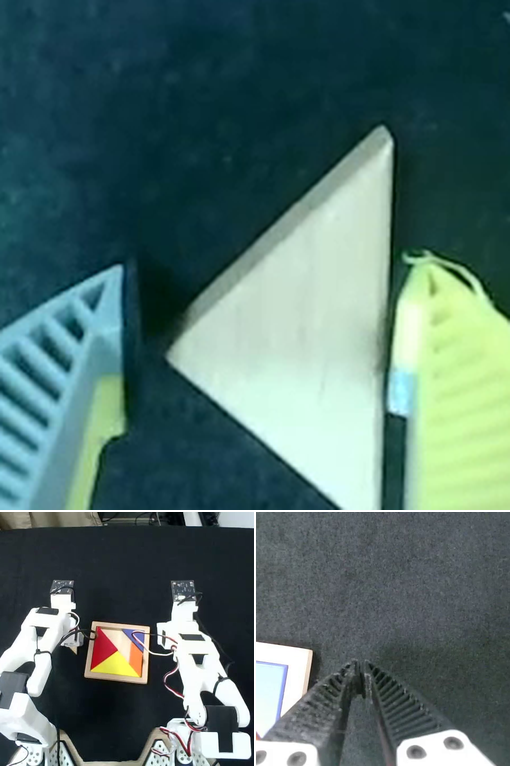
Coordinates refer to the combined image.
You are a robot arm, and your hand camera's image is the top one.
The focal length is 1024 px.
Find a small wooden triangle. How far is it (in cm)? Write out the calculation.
Pixel: (294, 326)
Edges: (182, 324), (388, 332)
Apparent size = sqrt((388 - 182)^2 + (332 - 324)^2) = 206 px
True size ≈ 2.3 cm
Distance = focal length * true size / apparent size = 1024 * 2.3 / 206 = 11.4 cm
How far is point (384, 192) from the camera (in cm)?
11.0
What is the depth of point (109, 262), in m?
0.117
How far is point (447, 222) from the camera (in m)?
0.116
